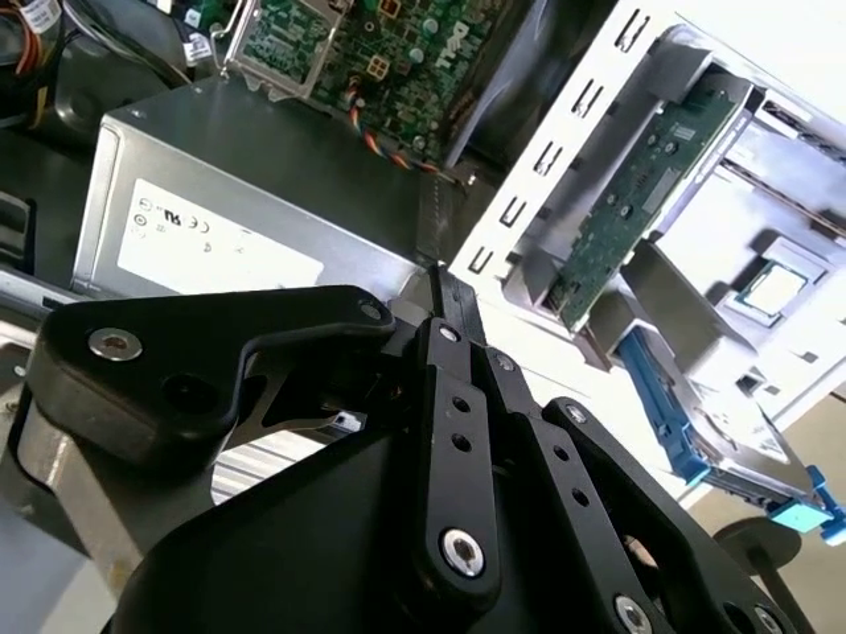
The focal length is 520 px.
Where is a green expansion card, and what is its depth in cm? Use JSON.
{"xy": [680, 135], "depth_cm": 28.5}
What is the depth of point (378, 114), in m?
0.319
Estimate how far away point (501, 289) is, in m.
0.398
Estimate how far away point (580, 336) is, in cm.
31.7
